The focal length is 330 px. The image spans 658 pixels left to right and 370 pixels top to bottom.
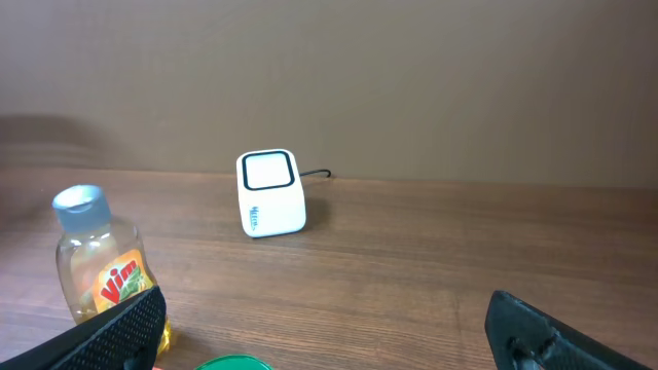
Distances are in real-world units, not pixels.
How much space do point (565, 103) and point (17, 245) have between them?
864mm

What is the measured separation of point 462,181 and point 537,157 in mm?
129

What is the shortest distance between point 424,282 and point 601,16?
1.511 ft

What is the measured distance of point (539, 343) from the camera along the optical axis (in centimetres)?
7.2

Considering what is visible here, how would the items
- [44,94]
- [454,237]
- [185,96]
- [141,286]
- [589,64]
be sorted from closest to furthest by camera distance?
1. [141,286]
2. [454,237]
3. [589,64]
4. [185,96]
5. [44,94]

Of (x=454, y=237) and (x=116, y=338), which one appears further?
(x=454, y=237)

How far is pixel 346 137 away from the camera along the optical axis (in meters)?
0.619

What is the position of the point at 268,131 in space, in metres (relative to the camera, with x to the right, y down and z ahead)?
(-0.109, -0.102, 0.640)

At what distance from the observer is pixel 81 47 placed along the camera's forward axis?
24.74 inches

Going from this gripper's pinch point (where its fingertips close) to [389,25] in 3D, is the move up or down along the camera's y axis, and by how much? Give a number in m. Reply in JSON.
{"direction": "up", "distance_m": 0.286}

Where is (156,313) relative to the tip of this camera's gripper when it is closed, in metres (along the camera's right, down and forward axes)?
(-0.046, 0.001, -0.004)

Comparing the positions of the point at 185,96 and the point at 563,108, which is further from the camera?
the point at 185,96

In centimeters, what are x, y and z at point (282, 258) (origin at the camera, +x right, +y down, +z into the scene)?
(-5.6, 9.6, 43.3)

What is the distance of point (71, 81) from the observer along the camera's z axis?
664mm

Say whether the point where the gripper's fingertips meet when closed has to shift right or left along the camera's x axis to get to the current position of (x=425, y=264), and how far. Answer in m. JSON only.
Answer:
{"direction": "right", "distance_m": 0.123}

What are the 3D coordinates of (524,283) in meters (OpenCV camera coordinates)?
(0.227, 0.113, 0.377)

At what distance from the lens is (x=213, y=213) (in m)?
0.547

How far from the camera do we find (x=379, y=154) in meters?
0.624

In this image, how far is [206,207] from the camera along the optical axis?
0.567 m

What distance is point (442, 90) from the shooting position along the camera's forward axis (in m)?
0.555

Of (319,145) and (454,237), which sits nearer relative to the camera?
(454,237)

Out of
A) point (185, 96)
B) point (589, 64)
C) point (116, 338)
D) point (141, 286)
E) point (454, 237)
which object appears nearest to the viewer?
point (116, 338)

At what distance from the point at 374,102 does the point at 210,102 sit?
0.310 m

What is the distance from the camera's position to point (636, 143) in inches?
21.26

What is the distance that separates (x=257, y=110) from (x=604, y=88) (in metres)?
0.572

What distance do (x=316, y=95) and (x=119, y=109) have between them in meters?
0.410

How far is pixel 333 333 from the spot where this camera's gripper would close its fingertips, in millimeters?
253
